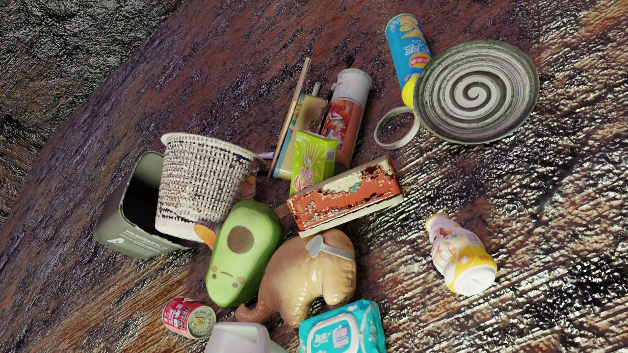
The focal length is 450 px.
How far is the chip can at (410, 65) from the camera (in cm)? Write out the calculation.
Edges: (390, 19), (413, 108)
Actual size parallel to the image plane ~ 16.6 cm
Size in the image = sqrt((413 - 390)**2 + (108 - 19)**2) = 92 px
Depth = focal length * actual size / size in the image = 450 * 16.6 / 92 = 81.2 cm
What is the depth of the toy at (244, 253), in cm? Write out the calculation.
Edges: (239, 201), (238, 305)
Actual size parallel to the image plane ~ 18.7 cm
Size in the image = sqrt((239 - 238)**2 + (305 - 201)**2) = 104 px
Depth = focal length * actual size / size in the image = 450 * 18.7 / 104 = 80.9 cm
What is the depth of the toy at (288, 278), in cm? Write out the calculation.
Edges: (234, 311), (355, 254)
Actual size parallel to the image plane ~ 20.8 cm
Size in the image = sqrt((355 - 234)**2 + (311 - 254)**2) = 134 px
Depth = focal length * actual size / size in the image = 450 * 20.8 / 134 = 69.9 cm
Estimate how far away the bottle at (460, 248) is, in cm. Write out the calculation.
Edges: (434, 213), (480, 292)
Actual size parallel to the image plane ~ 11.3 cm
Size in the image = sqrt((480 - 434)**2 + (292 - 213)**2) = 91 px
Depth = focal length * actual size / size in the image = 450 * 11.3 / 91 = 55.9 cm
